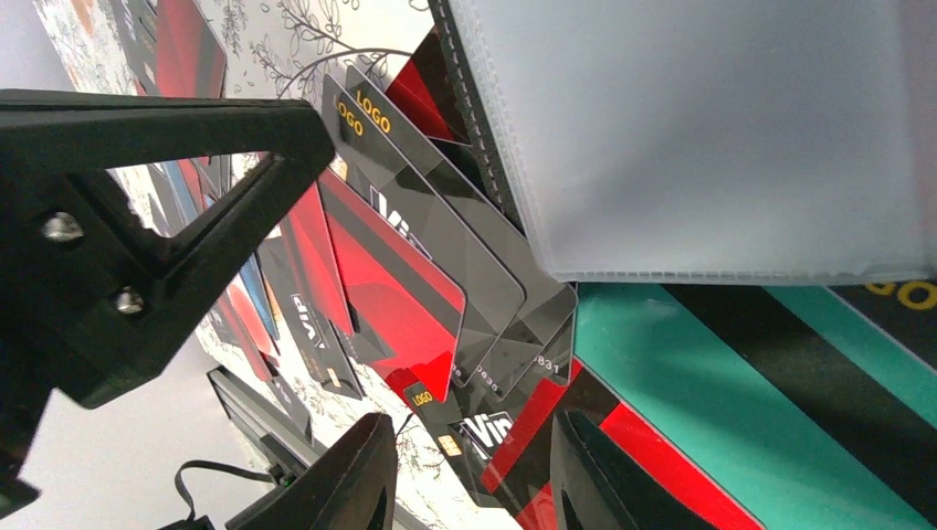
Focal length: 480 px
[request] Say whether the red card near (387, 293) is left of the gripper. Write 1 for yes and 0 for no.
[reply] 1
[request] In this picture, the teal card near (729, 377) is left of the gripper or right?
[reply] right
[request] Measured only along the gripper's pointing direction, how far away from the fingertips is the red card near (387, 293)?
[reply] about 2.9 in
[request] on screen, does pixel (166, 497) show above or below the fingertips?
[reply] below
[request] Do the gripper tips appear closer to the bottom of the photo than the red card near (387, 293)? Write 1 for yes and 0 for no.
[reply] 1
